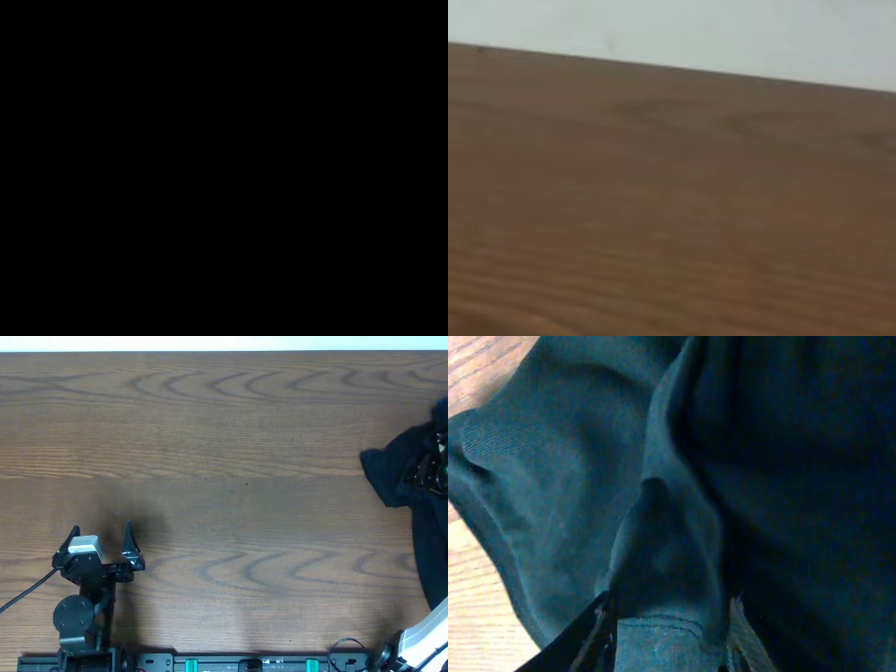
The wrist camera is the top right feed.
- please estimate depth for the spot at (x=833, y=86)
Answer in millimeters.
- 622 mm
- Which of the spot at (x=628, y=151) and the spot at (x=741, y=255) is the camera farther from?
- The spot at (x=628, y=151)
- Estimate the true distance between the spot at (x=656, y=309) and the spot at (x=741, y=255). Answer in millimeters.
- 72 mm
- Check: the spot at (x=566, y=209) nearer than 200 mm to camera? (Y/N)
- N
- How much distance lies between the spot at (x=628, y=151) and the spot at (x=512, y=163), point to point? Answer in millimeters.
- 85 mm
